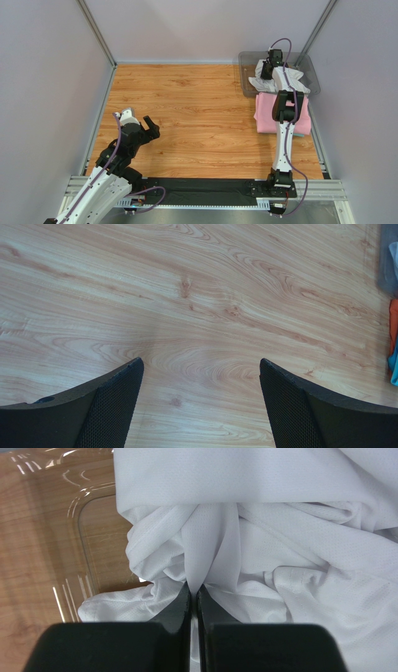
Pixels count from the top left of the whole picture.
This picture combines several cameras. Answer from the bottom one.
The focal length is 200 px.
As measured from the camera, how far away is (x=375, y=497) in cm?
11.8

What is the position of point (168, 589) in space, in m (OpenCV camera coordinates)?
(-0.021, 0.023, 0.151)

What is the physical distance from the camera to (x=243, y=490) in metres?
0.11

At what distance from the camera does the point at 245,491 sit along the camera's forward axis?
0.11 metres

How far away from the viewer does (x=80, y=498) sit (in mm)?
153

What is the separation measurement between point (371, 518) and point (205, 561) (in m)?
0.11

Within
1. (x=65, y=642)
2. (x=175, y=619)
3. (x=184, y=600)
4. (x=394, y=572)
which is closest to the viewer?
(x=65, y=642)

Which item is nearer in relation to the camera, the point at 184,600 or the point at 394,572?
the point at 184,600

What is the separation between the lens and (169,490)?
11.0 cm

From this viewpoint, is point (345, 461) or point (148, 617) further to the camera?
point (148, 617)

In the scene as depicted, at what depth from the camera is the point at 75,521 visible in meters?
0.16

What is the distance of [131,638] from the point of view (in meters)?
0.03

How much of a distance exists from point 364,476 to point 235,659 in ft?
0.46

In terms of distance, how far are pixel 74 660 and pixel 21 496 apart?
185 mm

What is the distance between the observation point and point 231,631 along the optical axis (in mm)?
32

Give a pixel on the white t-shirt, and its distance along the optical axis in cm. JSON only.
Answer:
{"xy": [289, 532], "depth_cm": 13.0}

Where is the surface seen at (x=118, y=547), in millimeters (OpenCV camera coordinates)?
(-62, -9, 158)

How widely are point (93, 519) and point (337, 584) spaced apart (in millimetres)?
182
